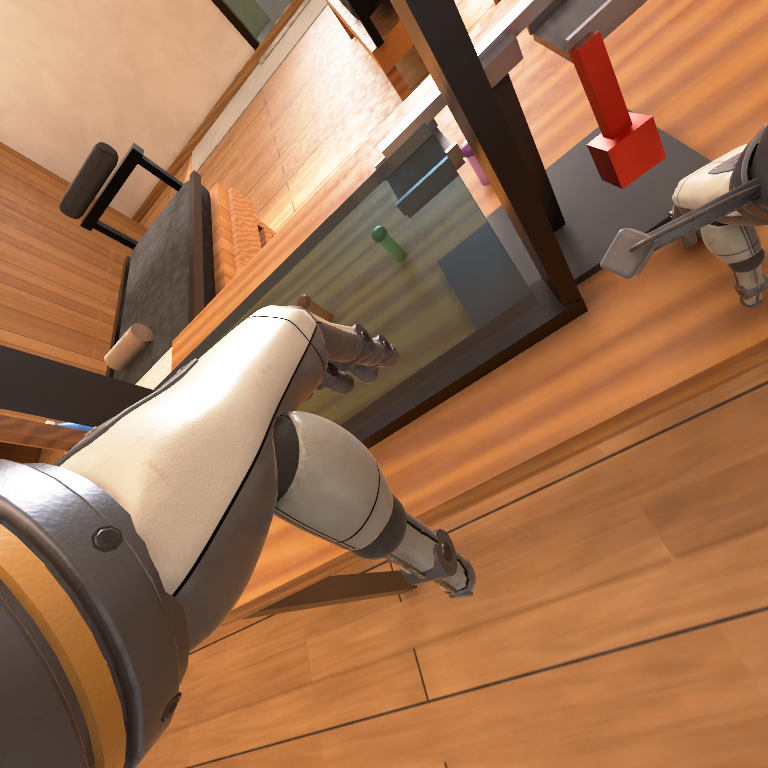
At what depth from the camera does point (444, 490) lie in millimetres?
489

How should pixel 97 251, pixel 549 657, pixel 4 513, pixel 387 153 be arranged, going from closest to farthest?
pixel 4 513
pixel 387 153
pixel 549 657
pixel 97 251

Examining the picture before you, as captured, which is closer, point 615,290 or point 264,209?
point 615,290

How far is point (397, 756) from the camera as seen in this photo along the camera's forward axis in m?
1.189

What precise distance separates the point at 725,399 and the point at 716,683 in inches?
25.74

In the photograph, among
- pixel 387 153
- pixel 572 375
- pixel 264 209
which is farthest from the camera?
pixel 264 209

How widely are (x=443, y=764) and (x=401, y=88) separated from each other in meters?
2.835

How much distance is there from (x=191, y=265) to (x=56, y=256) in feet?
7.677

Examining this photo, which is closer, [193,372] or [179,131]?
[193,372]

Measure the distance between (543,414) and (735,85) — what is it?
1.409ft

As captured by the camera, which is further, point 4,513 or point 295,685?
point 295,685

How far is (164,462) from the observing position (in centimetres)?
7.1

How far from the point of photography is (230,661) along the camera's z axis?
1.727m

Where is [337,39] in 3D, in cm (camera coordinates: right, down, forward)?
(-39.4, -292.2, 326.7)

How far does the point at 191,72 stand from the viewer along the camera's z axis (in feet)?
14.169

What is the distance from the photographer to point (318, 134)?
9.521ft

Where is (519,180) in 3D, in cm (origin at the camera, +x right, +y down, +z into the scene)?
(10.3, -15.5, 29.3)

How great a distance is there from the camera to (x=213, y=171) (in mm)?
4131

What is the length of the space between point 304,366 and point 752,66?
64.1 centimetres

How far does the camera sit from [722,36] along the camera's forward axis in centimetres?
46.2

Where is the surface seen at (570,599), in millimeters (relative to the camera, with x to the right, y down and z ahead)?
(511, 590, 1055)

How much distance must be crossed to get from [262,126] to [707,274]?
430.2 centimetres

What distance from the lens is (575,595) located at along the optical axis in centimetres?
105.1
